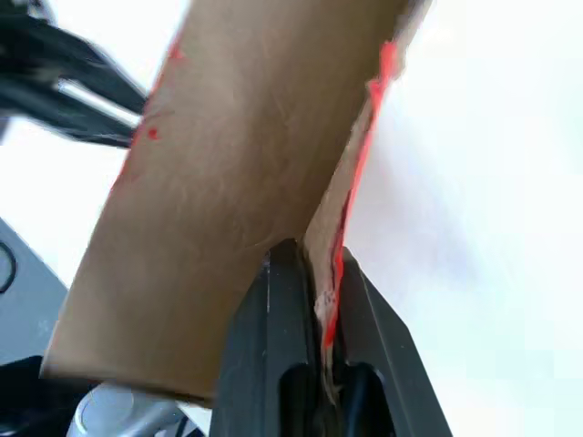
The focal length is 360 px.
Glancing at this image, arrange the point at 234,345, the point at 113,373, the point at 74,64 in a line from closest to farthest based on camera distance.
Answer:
the point at 234,345 < the point at 113,373 < the point at 74,64

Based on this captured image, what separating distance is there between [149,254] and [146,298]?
0.012 m

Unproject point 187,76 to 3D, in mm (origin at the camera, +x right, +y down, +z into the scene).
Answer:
(-28, -40, 102)

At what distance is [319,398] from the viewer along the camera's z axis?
6.1 cm

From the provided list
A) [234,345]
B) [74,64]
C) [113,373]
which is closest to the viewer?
[234,345]

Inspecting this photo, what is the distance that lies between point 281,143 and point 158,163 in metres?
0.035

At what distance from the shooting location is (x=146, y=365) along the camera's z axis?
92mm

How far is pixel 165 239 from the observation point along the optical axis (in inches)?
3.94

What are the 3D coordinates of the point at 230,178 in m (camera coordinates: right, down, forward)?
(-0.016, -0.011, 0.103)

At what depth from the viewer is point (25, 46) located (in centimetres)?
12.9

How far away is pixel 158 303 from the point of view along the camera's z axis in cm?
9.7

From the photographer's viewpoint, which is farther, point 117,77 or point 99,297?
point 117,77

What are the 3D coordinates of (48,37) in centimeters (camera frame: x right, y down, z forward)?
(-8.7, -6.6, 13.1)

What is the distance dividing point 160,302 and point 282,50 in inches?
3.13

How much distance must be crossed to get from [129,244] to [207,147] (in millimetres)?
34

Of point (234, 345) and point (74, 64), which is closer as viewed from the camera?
point (234, 345)

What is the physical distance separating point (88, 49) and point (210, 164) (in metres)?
0.080

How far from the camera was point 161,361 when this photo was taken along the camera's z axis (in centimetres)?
9.3

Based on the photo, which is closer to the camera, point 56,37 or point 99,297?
point 99,297

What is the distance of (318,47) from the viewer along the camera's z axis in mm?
106

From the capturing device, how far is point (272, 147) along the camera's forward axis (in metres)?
0.106

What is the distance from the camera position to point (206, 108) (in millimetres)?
101
